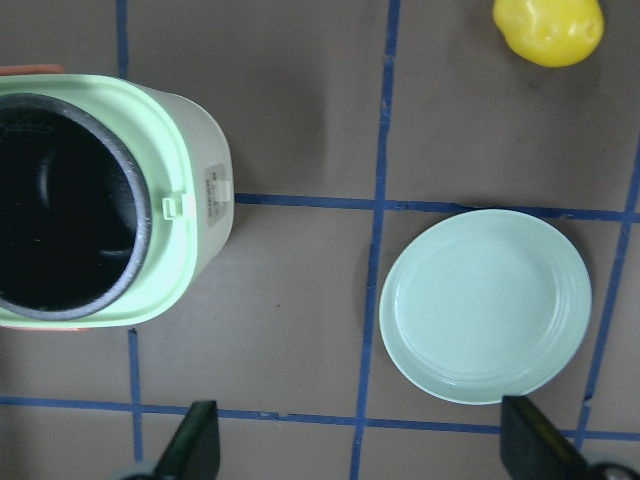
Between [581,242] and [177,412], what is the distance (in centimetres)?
45.7

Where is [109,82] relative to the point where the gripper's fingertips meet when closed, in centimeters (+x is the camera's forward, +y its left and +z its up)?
(10.3, 13.4, 14.8)

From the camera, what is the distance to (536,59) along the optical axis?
1.252 ft

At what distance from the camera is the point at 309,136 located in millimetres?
434

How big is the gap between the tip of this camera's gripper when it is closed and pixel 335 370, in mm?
340

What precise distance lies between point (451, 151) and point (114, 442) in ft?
1.575

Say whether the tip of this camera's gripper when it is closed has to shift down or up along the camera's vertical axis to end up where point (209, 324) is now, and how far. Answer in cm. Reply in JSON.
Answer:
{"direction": "down", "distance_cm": 3.1}

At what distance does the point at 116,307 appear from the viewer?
301 millimetres

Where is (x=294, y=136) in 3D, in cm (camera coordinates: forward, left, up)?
(43.4, 3.0, 9.4)

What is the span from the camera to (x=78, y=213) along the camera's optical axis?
1.283 ft

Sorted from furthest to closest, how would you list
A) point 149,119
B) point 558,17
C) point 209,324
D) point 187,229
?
point 209,324 > point 558,17 > point 187,229 > point 149,119

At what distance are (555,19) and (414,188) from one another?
17.6 centimetres

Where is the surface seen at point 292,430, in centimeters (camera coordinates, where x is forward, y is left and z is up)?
(50.9, 3.7, -21.3)

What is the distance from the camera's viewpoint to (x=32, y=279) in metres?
0.321

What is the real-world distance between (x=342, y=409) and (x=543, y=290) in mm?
242

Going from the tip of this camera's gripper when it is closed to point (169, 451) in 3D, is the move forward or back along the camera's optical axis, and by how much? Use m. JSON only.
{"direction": "back", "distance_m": 0.045}

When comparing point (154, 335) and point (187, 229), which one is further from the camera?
point (154, 335)

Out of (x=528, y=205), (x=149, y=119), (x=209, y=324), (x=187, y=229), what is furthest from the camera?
(x=209, y=324)

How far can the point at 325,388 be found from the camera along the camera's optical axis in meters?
0.495

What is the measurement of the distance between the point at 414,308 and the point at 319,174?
6.36 inches

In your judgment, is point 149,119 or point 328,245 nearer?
point 149,119

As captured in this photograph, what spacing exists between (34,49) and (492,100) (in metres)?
0.422

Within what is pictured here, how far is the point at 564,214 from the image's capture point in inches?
17.43

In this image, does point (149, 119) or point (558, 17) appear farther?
point (558, 17)

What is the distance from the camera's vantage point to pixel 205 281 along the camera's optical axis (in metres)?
0.471

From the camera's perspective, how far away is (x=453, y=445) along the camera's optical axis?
0.507 m

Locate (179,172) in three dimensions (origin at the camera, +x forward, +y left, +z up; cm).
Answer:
(27.9, 8.8, 3.9)
